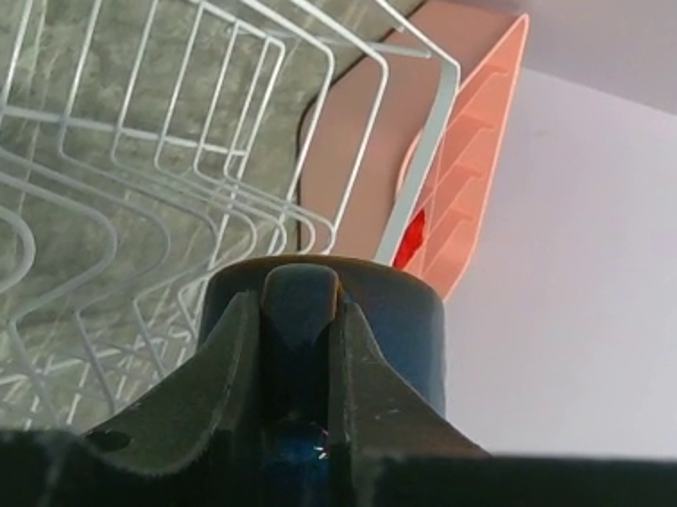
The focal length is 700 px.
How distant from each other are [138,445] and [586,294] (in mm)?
722

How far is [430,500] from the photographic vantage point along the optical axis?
0.106 feet

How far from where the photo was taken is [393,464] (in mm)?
34

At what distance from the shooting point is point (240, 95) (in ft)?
1.307

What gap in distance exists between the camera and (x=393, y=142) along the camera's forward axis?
44.3 centimetres

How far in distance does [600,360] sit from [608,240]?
12.5 centimetres

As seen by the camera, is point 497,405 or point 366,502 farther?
point 497,405

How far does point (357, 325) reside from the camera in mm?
127

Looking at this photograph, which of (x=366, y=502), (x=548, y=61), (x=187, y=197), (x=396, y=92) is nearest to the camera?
(x=366, y=502)

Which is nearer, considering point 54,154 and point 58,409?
point 54,154

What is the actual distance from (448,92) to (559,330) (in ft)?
1.520

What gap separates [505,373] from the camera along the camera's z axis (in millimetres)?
768

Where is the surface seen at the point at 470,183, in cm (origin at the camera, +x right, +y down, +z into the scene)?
(13.1, -7.0, 69.5)

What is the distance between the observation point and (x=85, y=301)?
0.347m

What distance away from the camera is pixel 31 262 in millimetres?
295

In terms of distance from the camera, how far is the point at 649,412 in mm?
717

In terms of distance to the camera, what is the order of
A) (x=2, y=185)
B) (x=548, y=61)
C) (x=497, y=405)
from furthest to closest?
(x=497, y=405) → (x=548, y=61) → (x=2, y=185)

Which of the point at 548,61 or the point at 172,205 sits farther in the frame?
the point at 548,61

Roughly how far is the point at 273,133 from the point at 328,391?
36.9 cm

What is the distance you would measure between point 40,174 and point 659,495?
293mm

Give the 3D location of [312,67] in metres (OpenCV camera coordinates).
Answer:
(-0.017, -0.123, 0.458)

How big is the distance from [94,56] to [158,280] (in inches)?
5.77

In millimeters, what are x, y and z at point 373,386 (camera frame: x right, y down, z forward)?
(5, 18, 96)
